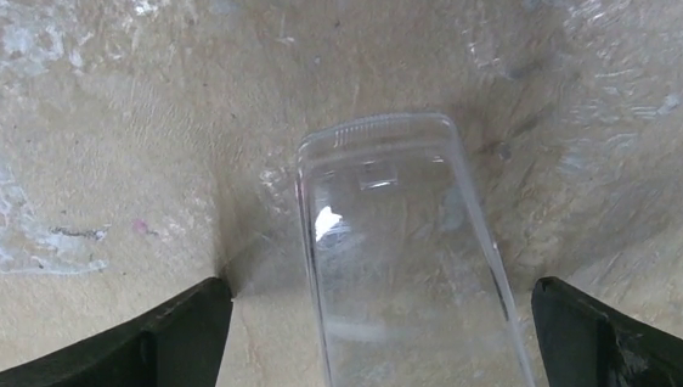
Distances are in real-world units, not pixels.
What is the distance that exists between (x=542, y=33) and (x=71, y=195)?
0.388 feet

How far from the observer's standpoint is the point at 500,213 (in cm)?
13.4

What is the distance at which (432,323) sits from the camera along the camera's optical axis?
0.519 ft

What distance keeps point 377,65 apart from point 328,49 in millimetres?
11

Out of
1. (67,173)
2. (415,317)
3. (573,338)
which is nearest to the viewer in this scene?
(573,338)

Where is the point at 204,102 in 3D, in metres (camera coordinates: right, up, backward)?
(-0.030, 0.020, -0.122)

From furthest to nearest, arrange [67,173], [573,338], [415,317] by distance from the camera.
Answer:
[415,317]
[67,173]
[573,338]

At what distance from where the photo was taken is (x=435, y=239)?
140 millimetres

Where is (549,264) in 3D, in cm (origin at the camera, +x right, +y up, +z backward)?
(5.8, -2.0, -14.3)

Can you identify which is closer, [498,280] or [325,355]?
[498,280]

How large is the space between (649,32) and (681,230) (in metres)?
0.058

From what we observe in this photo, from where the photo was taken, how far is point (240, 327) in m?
0.163

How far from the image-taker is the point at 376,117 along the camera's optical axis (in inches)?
4.77

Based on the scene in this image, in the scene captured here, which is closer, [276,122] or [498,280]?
[276,122]

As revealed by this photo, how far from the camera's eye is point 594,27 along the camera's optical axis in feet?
0.350

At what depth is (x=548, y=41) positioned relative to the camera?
0.109m

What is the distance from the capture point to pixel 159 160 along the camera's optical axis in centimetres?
13.1

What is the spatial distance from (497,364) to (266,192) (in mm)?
96

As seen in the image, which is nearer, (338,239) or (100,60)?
(100,60)

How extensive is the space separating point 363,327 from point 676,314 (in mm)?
97

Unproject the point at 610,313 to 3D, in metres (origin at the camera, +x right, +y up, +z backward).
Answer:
(0.057, -0.025, -0.105)

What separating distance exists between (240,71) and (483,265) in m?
0.081

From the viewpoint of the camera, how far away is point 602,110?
0.117m
